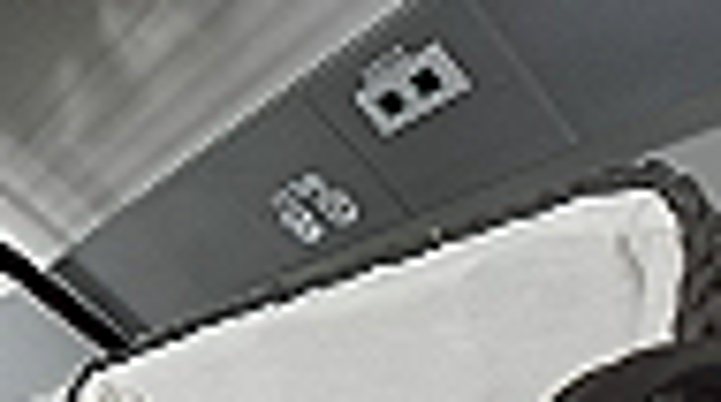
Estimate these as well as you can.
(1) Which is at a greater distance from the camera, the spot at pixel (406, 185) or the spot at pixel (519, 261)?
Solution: the spot at pixel (406, 185)
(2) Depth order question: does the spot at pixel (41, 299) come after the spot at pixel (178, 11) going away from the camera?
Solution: yes
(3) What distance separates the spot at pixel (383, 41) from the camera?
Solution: about 37.7cm
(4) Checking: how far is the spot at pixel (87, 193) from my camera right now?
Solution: about 64.8cm
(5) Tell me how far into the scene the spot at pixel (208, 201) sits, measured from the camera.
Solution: about 53.2cm
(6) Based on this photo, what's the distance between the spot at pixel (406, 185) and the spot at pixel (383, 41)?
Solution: about 10.1cm
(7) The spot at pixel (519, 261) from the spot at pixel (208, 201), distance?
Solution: about 32.8cm
